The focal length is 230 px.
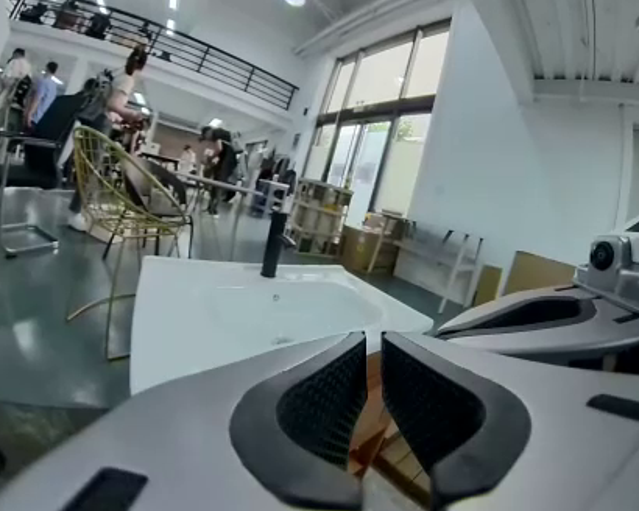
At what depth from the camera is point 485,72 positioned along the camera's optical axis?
180.5 centimetres

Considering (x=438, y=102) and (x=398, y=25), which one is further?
(x=398, y=25)

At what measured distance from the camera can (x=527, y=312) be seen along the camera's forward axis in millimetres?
101

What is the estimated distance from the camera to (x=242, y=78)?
4.631 m

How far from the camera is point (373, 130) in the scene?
366.2 centimetres

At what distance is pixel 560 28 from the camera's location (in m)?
0.661

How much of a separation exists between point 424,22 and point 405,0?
54.5cm

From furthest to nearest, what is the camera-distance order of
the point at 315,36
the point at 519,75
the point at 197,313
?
the point at 315,36, the point at 519,75, the point at 197,313

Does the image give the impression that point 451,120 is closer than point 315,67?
Yes

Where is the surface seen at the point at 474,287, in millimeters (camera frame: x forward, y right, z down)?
(2057, 1531, 374)

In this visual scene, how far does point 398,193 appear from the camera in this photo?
3222 mm

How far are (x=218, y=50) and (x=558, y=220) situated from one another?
675.9 centimetres

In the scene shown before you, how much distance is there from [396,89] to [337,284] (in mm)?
3999

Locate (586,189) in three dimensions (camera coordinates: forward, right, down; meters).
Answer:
(1.190, 2.313, -0.491)

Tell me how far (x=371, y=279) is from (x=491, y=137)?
6.681 ft

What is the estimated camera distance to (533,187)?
1587 mm

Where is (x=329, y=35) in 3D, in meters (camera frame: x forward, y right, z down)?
(3.967, -0.021, -4.931)

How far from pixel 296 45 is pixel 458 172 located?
18.321ft

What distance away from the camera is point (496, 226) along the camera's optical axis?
1906mm

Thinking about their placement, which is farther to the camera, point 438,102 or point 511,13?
point 438,102

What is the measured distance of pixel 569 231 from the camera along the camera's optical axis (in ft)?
4.450

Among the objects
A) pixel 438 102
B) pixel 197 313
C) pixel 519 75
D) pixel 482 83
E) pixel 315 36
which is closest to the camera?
pixel 197 313

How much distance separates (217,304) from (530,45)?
274.4 centimetres
